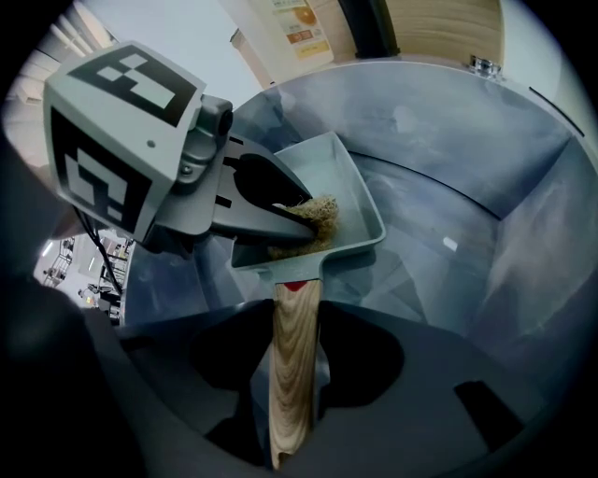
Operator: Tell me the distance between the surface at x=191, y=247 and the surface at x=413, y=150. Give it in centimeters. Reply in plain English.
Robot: The straight-line distance between the surface at x=191, y=247 and the surface at x=413, y=150 is 24.4cm.
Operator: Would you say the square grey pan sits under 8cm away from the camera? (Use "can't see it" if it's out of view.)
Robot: No
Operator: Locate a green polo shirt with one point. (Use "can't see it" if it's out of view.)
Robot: can't see it
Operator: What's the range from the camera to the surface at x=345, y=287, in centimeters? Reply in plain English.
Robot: From the lens, the surface at x=345, y=287 is about 13.1cm away.
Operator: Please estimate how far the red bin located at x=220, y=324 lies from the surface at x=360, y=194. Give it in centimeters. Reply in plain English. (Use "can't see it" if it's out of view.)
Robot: can't see it
